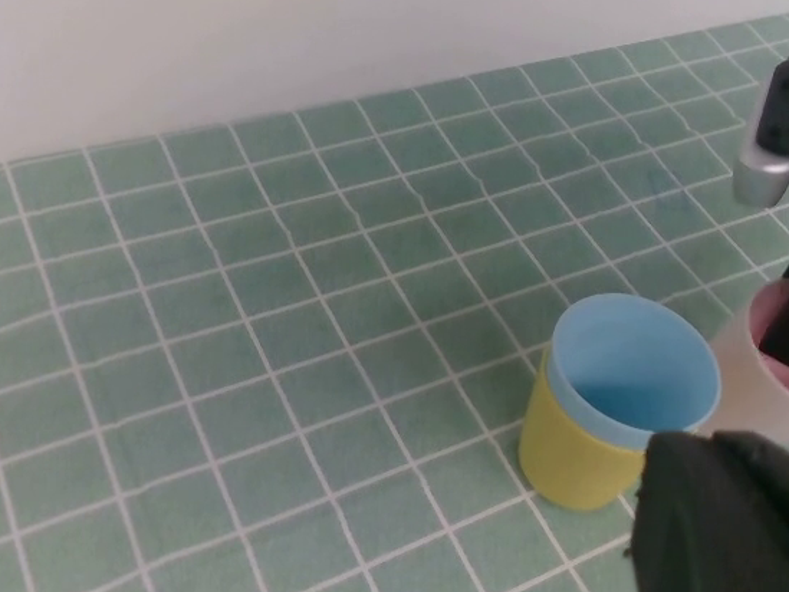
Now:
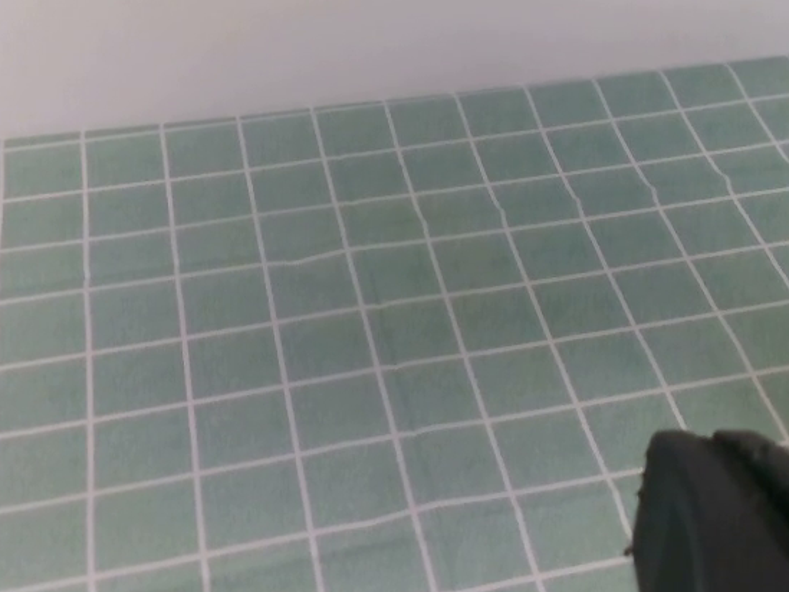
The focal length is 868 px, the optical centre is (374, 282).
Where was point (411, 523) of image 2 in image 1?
[142, 582]
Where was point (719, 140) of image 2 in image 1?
[410, 161]
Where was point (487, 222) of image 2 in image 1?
[201, 263]
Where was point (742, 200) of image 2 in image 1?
[434, 216]
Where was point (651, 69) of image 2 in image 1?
[346, 99]
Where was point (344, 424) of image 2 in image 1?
[64, 494]
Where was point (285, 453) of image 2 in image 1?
[2, 536]
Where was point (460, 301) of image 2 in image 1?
[179, 347]
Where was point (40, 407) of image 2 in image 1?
out of view
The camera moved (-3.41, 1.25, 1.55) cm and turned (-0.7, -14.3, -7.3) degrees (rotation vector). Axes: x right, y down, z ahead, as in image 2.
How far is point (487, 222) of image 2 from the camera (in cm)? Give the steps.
Match in image 1: (201, 263)
Lens distortion: small
Without the rotation = (201, 263) rotated by (0.7, 14.3, 7.3) degrees = (424, 245)
Parallax in x = 424 - 487 = -63 px
Pixels from centre = 424 - 374 = 50 px
Depth = (focal length * move right - pixels from centre * move ahead) / parallax = (868 * (-3.41) - 50 * 1.55) / (-63) = (-2959.88 - 77.5) / (-63) = -3037.38 / (-63) = 48.2 cm
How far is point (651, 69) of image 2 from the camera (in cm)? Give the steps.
Match in image 1: (346, 99)
Lens distortion: small
Without the rotation = (346, 99) rotated by (0.7, 14.3, 7.3) degrees = (591, 95)
Parallax in x = 591 - 651 = -60 px
Pixels from centre = 591 - 374 = 217 px
Depth = (focal length * move right - pixels from centre * move ahead) / parallax = (868 * (-3.41) - 217 * 1.55) / (-60) = (-2959.88 - 336.35) / (-60) = -3296.23 / (-60) = 54.9 cm
